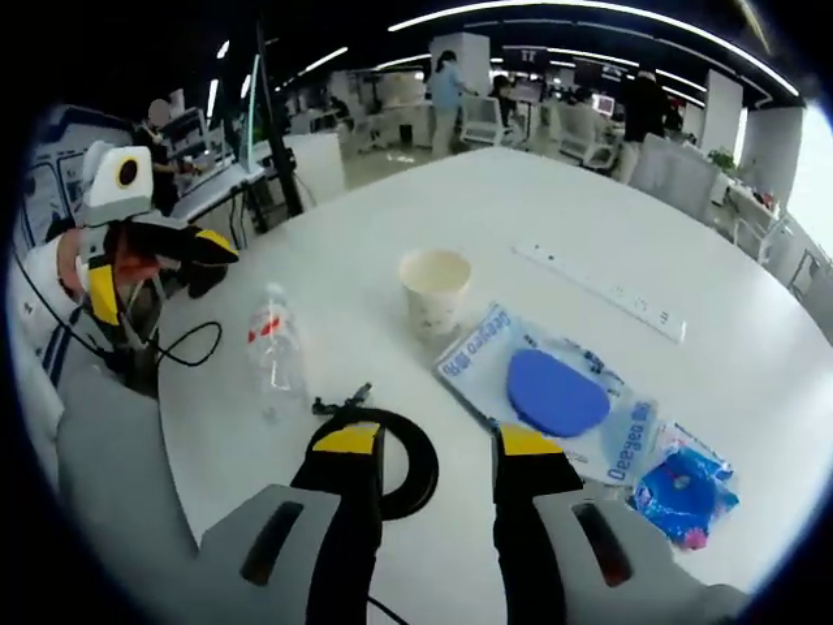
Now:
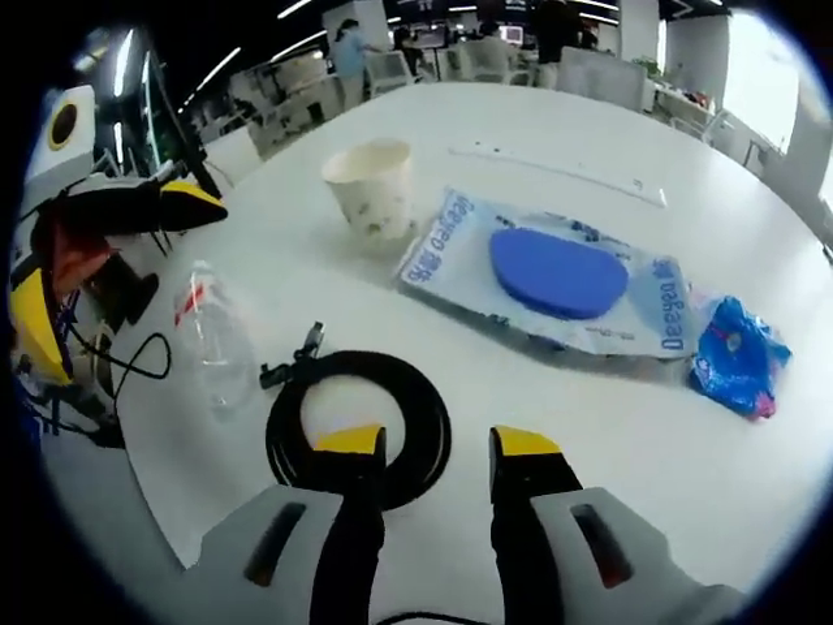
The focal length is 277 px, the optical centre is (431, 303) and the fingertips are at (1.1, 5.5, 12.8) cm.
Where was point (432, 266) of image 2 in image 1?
[463, 365]
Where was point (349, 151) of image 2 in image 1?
[421, 253]
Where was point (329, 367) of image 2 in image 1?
[367, 416]
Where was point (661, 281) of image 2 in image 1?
[634, 422]
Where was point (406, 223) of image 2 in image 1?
[453, 325]
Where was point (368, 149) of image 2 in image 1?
[439, 254]
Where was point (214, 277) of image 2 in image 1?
[288, 311]
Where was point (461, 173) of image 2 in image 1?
[513, 278]
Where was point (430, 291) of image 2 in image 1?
[454, 385]
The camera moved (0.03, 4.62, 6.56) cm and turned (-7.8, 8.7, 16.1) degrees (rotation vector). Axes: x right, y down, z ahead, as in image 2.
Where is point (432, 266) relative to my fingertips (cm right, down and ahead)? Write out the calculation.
Same point in image 1: (463, 365)
Lens distortion: small
Without the rotation = (463, 365) rotated by (7.8, -8.7, -16.1) degrees = (431, 321)
Shift in y = 321 - 266 = 55 px
Pixels from centre = 321 - 303 = 18 px
Depth = (focal length × move down - pixels from centre × move ahead) / shift = (277 × 4.62 - 18 × 6.56) / 55 = (1279.74 - 118.08) / 55 = 1161.66 / 55 = 21.1 cm
Right of the camera = (x - centre x) × depth / focal length = (432 - 431) × 21.1 / 277 = 0.1 cm
Down from the camera = (y - centre y) × depth / focal length = (266 - 303) × 21.1 / 277 = -2.8 cm
Offset = (right, down, depth) - fingertips = (0.1, -2.8, 21.1) - (1.1, 5.5, 12.8) = (-1.0, -8.3, 8.3) cm
Between the fingers? no
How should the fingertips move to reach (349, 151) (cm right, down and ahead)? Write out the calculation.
Same point in image 1: (421, 253)
Lens distortion: too large to triangulate
Depth by eye ≈ 19.8 cm
Right of the camera ≈ -6.8 cm
Down from the camera ≈ -12.6 cm
Offset = (right, down, depth) - fingertips = (-6.8, -12.6, 19.8) - (1.1, 5.5, 12.8) = (-7.9, -18.1, 7.0) cm
Between the fingers? no
